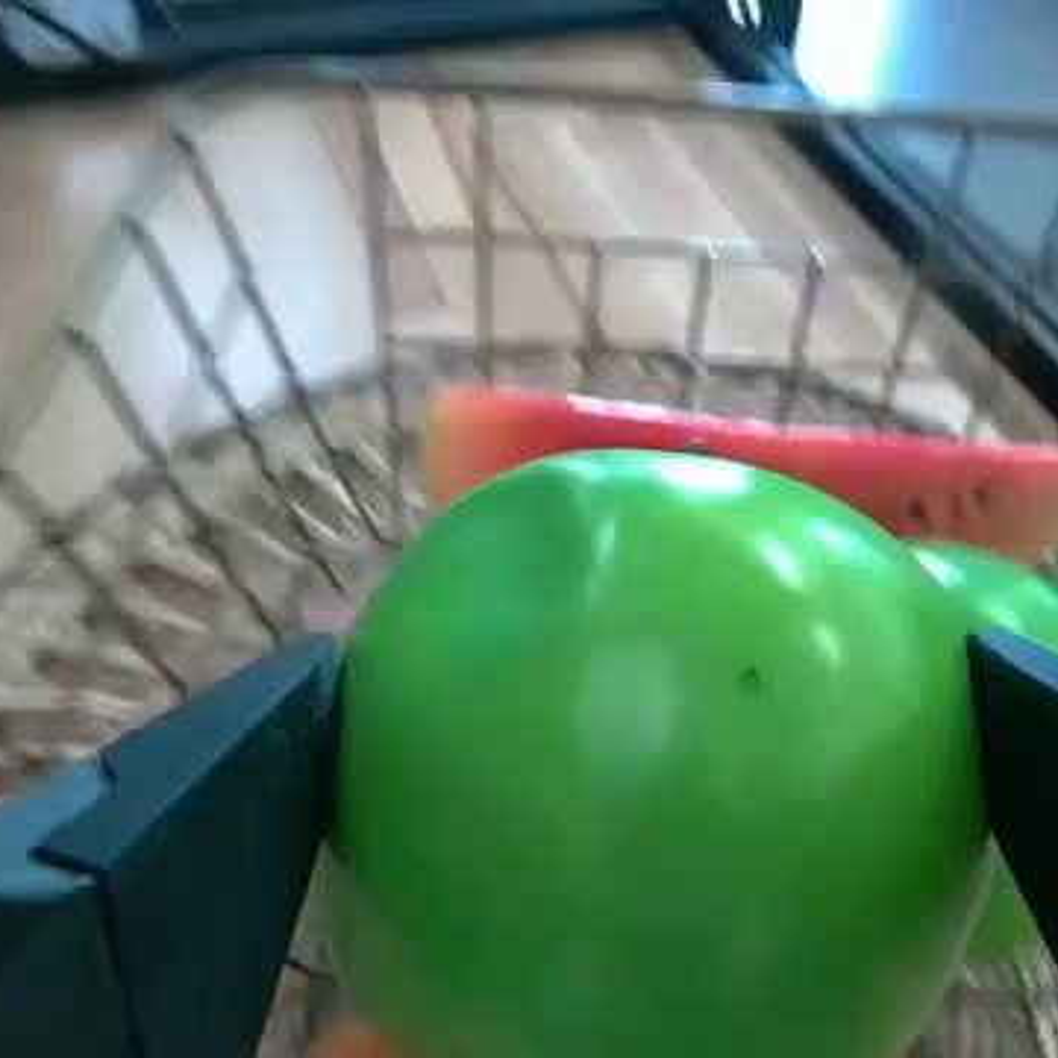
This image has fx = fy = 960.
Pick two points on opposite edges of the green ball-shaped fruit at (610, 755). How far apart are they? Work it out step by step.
True size ≈ 6.2 cm
Edge pixels: (342, 755), (974, 755)
Apparent size = 974 - 342 = 632 px
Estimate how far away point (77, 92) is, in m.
0.450
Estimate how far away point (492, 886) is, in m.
0.083
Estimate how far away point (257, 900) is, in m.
0.083
